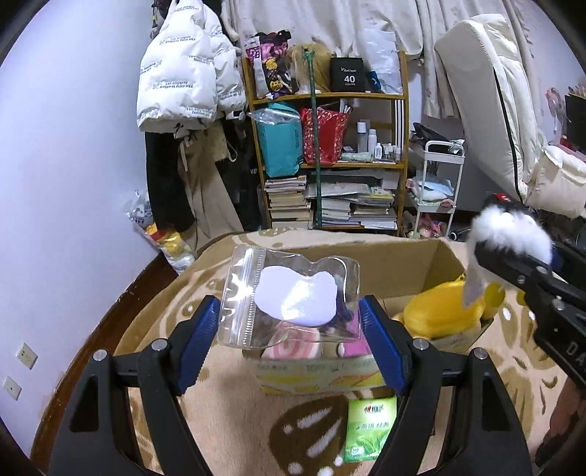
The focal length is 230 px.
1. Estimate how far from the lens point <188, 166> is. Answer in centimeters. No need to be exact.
87
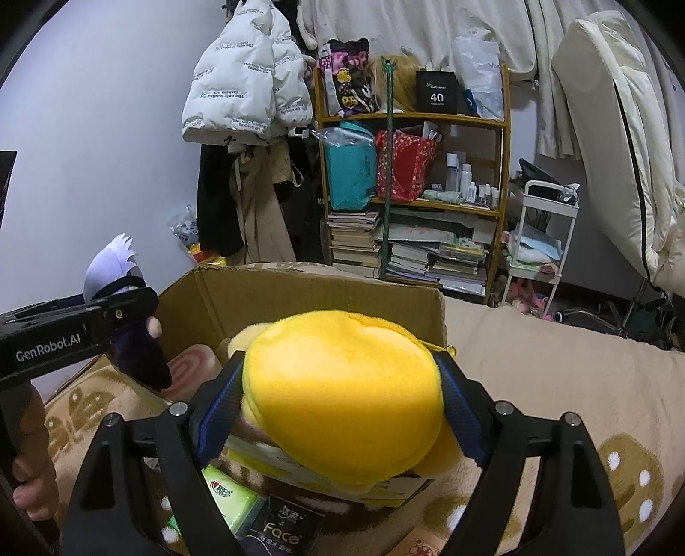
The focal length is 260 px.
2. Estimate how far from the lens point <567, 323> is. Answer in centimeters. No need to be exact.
81
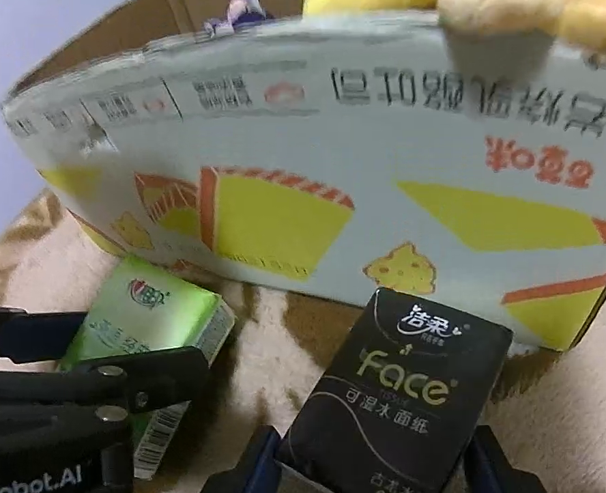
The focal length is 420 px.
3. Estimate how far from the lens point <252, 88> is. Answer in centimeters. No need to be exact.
9
